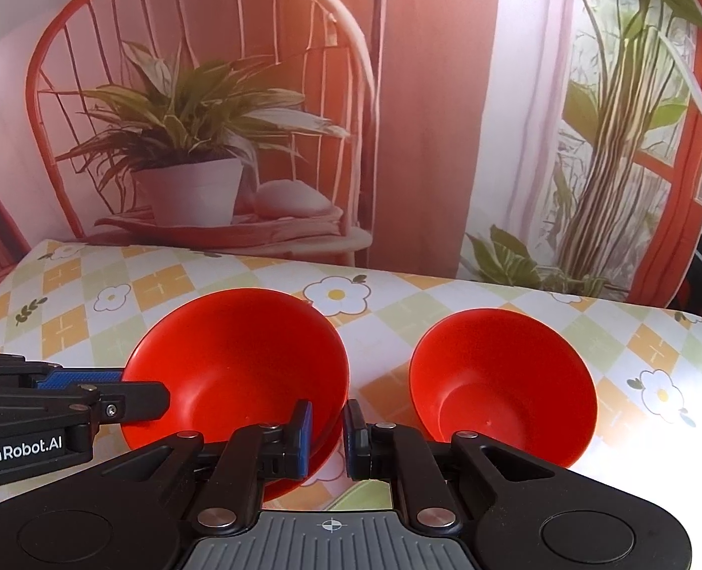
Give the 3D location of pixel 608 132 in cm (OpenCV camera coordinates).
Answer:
(30.8, -18.9, 34.0)

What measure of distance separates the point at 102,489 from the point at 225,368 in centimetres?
13.7

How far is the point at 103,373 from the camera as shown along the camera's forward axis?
0.506 feet

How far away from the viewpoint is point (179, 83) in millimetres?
323

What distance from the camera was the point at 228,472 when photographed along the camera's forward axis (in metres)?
0.067

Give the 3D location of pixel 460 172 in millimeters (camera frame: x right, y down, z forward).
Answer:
(126, -131, 404)

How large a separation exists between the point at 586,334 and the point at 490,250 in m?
0.193

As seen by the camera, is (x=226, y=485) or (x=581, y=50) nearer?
(x=226, y=485)

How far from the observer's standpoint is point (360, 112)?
0.360 metres

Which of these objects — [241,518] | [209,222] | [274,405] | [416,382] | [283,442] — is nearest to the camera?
[241,518]

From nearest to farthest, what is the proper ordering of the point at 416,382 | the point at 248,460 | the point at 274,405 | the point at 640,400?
the point at 248,460 → the point at 274,405 → the point at 416,382 → the point at 640,400

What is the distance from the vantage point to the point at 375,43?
12.02 inches

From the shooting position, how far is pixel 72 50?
0.841ft

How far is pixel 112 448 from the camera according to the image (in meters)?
0.204

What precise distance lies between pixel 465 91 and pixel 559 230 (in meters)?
0.223

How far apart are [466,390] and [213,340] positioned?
17.1cm

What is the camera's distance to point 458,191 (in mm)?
420

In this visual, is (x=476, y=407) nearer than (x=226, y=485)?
No

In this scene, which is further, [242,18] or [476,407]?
[242,18]

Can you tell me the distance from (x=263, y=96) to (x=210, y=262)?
185 mm

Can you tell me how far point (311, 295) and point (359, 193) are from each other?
6.55 inches

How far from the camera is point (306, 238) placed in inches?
18.42

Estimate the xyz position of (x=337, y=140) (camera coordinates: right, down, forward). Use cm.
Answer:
(-1.3, -15.8, 38.6)
